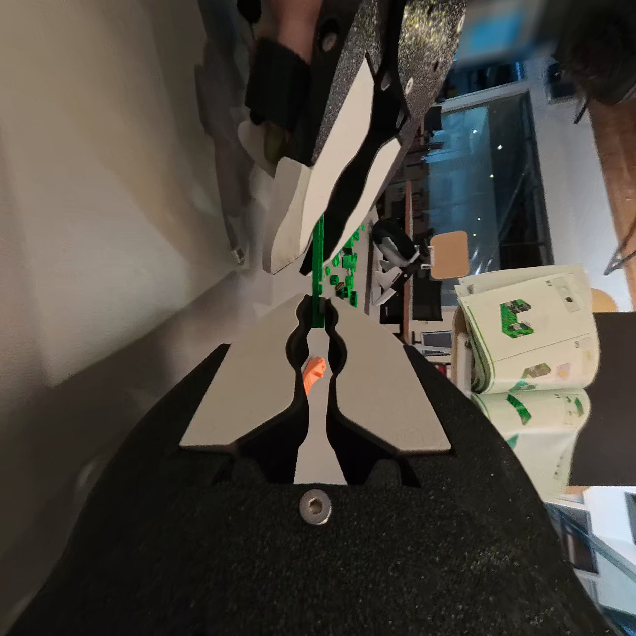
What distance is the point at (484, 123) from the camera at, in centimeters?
roughly 469.9 centimeters
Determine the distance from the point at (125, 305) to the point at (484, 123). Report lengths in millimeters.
roughly 6389 millimeters
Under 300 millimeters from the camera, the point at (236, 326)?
yes
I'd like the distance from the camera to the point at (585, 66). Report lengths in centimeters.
roughly 10.1 centimeters
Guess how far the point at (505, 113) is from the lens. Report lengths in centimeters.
roughly 459.2 centimeters
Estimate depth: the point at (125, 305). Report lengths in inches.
roughly 3.9 inches
